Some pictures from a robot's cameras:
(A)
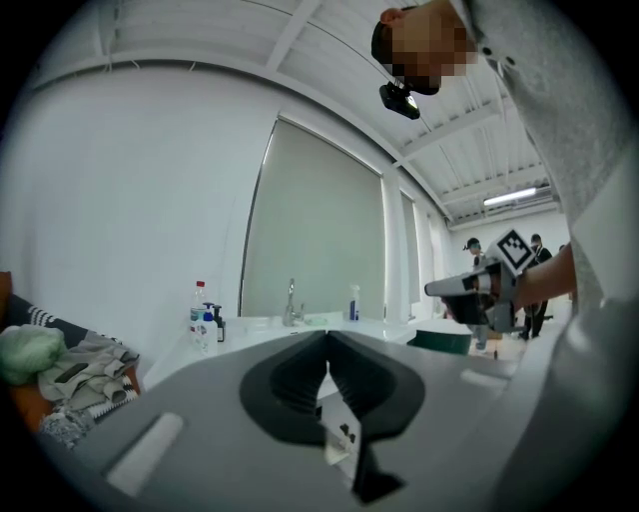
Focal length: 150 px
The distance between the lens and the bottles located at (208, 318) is 369 millimetres.
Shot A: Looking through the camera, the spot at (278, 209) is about 1040 millimetres away.
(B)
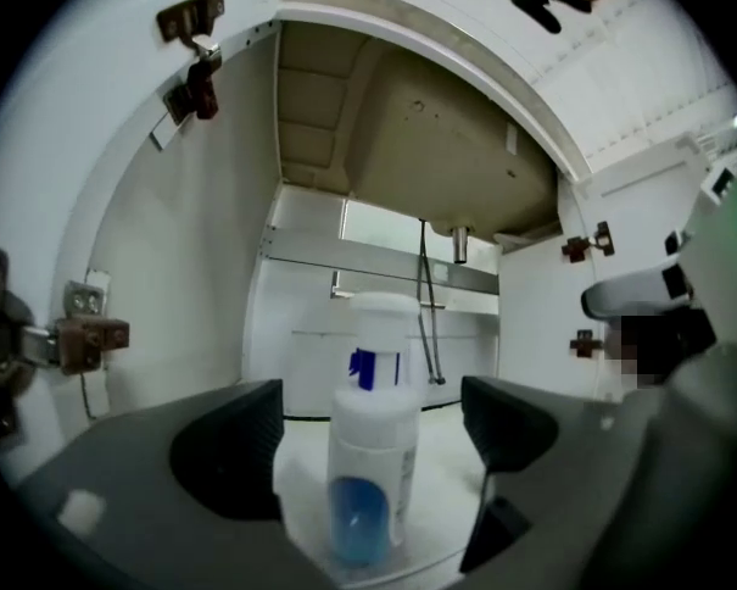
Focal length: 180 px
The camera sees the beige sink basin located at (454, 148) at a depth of 234 millimetres.
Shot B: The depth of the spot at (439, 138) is 223 millimetres.
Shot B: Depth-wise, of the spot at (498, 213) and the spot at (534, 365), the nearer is the spot at (534, 365).
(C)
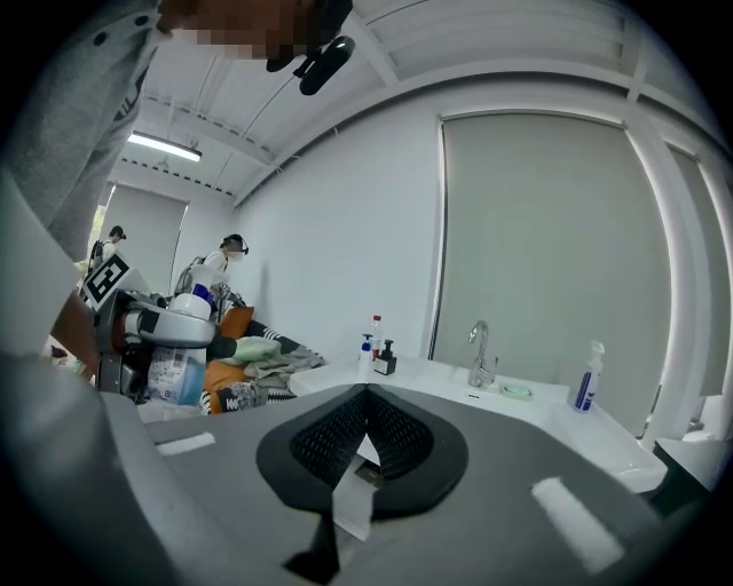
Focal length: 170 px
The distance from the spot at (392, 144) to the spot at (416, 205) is 570 millimetres.
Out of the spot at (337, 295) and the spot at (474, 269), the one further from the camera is the spot at (337, 295).
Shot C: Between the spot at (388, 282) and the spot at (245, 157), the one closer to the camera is the spot at (388, 282).
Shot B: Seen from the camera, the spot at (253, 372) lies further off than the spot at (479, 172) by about 151 millimetres.
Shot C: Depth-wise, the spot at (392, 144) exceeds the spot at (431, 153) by 151 millimetres.
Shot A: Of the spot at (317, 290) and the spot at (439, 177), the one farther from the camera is the spot at (439, 177).
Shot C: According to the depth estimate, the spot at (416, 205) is 842 millimetres from the camera.
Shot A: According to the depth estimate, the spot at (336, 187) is 1397 millimetres from the camera.
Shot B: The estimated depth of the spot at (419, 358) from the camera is 557 millimetres.
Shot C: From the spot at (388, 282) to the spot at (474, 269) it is 457 millimetres.
